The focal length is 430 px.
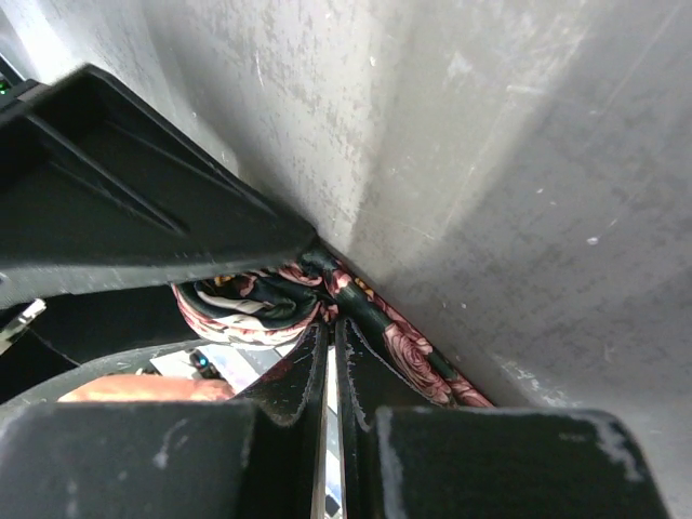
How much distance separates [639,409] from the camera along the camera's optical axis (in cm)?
7.5

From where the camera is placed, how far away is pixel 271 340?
0.13 meters

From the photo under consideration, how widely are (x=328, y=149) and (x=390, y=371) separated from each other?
0.170 ft

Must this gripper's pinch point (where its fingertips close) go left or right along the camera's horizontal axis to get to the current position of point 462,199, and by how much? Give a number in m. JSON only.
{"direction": "right", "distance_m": 0.024}

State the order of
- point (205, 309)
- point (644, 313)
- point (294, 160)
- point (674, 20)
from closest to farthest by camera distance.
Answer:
1. point (674, 20)
2. point (644, 313)
3. point (294, 160)
4. point (205, 309)

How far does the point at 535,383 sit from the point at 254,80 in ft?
0.32

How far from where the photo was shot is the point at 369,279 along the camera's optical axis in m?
0.12

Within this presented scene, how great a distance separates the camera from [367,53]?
7.1 cm

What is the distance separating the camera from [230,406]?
35 mm

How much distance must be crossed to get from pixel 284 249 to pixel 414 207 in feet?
0.15

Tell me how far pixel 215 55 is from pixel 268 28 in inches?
1.14

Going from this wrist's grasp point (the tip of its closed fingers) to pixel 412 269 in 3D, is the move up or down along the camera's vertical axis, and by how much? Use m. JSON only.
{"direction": "up", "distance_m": 0.019}

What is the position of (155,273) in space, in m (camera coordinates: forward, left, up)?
(0.107, 0.048, -0.002)

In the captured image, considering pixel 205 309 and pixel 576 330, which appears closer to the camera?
pixel 576 330

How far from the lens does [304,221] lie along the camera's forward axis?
126 millimetres

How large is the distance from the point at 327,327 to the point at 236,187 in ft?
0.16

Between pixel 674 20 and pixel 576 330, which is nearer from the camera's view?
pixel 674 20

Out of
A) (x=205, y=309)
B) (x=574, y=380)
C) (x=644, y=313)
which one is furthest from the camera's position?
(x=205, y=309)

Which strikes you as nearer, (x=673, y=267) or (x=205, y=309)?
(x=673, y=267)

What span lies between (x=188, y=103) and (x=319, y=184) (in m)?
0.06

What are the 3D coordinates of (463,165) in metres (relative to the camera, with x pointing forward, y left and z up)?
(0.071, -0.020, 0.016)

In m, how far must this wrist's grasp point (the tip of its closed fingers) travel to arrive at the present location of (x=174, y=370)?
0.96

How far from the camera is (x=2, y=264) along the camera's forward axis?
0.10 meters

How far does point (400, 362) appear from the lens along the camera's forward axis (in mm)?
122

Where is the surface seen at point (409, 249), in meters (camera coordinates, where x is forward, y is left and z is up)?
(0.098, -0.015, 0.003)

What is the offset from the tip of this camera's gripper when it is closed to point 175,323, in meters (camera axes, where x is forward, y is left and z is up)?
(0.001, 0.057, -0.001)

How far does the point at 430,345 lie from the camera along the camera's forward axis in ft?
0.39
